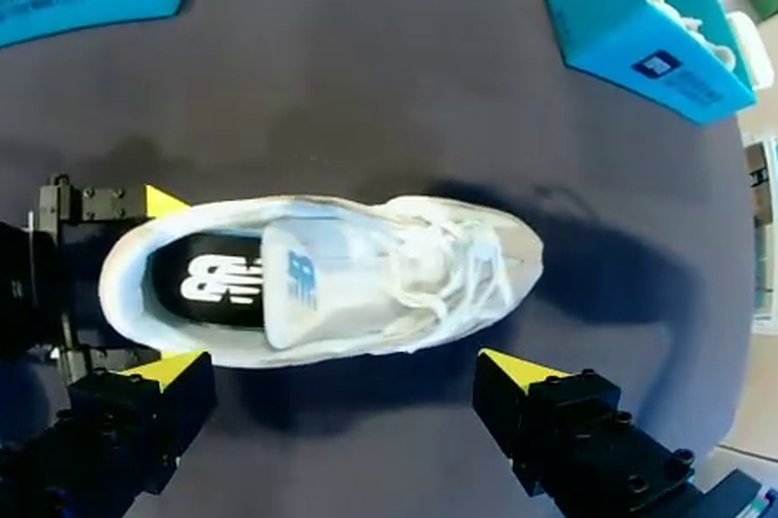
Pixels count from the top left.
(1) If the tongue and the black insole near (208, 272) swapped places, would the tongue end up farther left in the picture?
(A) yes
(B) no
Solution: A
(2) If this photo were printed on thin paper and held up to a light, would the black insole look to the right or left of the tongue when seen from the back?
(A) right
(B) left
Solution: A
